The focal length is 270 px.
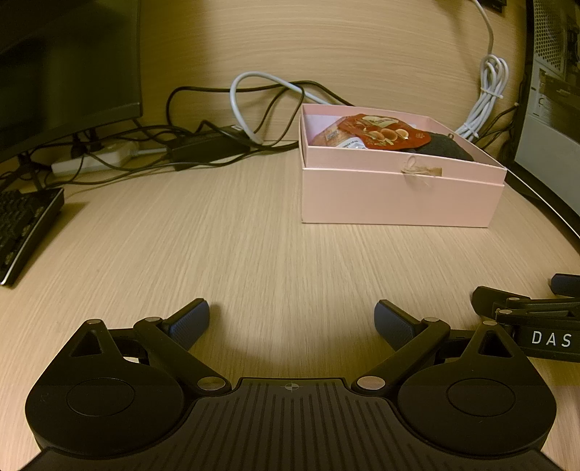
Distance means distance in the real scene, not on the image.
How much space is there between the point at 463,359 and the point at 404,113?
0.310 metres

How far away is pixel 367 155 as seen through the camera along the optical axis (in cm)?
18.1

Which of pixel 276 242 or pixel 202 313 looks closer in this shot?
pixel 202 313

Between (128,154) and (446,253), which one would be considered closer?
(446,253)

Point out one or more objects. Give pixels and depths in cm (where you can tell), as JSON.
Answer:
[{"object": "monitor", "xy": [65, 73]}, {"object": "open pink box", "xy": [399, 198], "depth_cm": 19.8}, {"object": "dark grey pouch", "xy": [444, 147], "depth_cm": 21.6}, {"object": "red snack packet", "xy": [384, 132], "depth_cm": 21.8}]

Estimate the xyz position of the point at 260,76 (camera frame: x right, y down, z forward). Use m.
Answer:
(-0.037, -0.201, 0.302)

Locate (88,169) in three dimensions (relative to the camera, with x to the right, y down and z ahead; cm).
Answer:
(-29.2, -9.9, 31.7)

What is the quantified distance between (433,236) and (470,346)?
0.149 meters

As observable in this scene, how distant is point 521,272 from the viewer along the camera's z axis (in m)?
0.167

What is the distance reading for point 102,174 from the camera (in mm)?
306

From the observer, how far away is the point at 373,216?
0.211 metres

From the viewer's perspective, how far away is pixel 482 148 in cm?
34.5

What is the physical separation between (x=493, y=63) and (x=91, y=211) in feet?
1.721

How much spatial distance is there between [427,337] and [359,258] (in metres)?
0.103

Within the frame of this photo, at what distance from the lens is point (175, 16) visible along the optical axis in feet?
0.834

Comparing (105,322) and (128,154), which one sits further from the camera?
(128,154)

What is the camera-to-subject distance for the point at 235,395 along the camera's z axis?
2.27 inches

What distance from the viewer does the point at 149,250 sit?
18.8 cm
